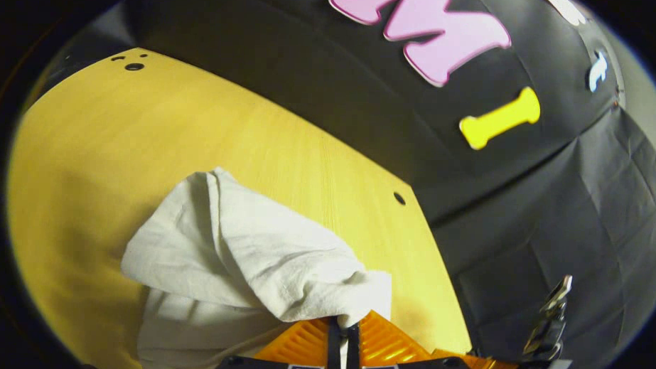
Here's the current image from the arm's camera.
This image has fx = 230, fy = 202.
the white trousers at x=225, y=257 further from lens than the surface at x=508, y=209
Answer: No
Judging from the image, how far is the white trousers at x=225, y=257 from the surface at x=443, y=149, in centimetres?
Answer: 69.6 cm
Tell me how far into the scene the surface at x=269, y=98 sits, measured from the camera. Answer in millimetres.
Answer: 546 mm
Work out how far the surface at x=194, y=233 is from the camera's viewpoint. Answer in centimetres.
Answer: 15.0 cm
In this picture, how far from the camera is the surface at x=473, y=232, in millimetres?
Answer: 682 mm
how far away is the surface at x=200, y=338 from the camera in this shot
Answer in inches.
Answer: 4.5 in
